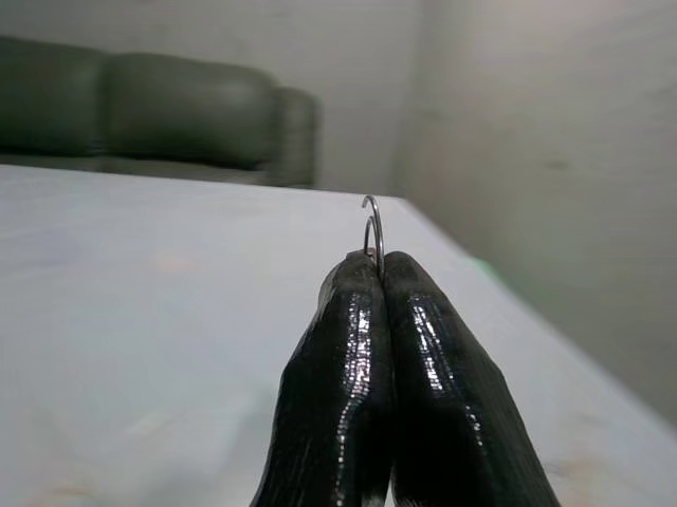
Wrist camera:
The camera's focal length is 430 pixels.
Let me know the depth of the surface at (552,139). 85.4 centimetres from the camera.
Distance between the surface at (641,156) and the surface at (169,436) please Around 86.4 centimetres.
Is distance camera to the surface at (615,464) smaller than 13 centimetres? No.
